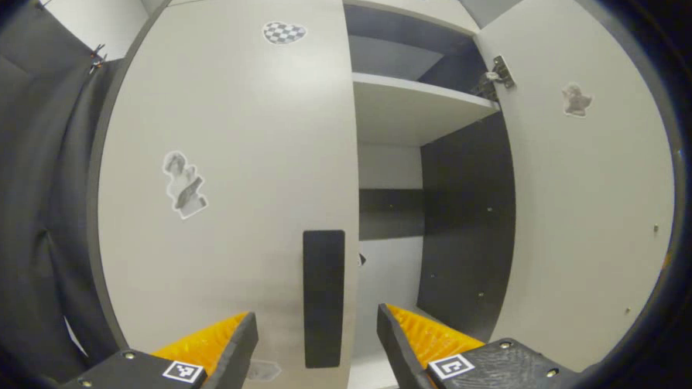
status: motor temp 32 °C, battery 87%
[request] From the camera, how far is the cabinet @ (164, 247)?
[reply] 6.9 inches.
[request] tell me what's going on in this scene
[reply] a wrist or gripper camera is facing a pale cabinet with the left door closed and the right one open, showing a mostly empty inside with dark panels. a few stickers are stuck on the doors, and dark fabric hangs on the left. two gripper fingers with orange pads poke in from the bottom.
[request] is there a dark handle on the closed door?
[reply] yes, there's a long dark handle near its right edge.
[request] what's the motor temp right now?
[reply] 32 °C
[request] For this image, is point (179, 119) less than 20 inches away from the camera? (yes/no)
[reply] Yes.
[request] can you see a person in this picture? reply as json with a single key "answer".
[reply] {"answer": "no"}
